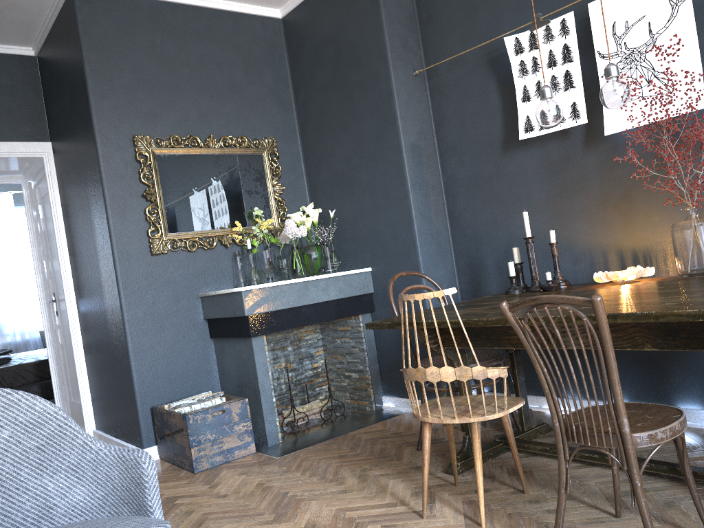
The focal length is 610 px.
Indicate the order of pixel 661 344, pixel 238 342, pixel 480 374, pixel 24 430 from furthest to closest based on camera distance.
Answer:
pixel 238 342
pixel 480 374
pixel 661 344
pixel 24 430

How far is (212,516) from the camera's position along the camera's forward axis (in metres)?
2.66

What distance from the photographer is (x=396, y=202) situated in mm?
3883

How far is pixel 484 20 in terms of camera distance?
3542 mm

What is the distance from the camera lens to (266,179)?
4.41 meters

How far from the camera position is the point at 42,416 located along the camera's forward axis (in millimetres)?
1663

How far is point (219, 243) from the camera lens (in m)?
4.17

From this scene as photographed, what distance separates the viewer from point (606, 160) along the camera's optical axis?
3065mm

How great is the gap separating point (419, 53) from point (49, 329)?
3898mm

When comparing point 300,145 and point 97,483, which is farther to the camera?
point 300,145

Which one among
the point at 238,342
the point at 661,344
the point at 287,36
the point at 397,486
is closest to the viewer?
the point at 661,344

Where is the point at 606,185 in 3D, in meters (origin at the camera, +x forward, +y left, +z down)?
(3.08, -1.29, -0.44)

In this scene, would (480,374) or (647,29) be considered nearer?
(480,374)

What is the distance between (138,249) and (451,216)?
200cm

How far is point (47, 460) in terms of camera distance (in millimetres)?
1655

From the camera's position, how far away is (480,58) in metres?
3.59

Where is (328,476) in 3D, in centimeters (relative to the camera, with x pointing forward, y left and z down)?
(295, 11, 98)

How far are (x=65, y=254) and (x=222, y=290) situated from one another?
5.33ft

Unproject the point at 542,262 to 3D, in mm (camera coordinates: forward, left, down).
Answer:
(3431, -1074, -65)

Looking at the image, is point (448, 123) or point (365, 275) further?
point (365, 275)

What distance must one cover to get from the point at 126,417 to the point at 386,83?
106 inches

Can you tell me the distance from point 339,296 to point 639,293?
6.91 ft

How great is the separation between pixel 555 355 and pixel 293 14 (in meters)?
3.05
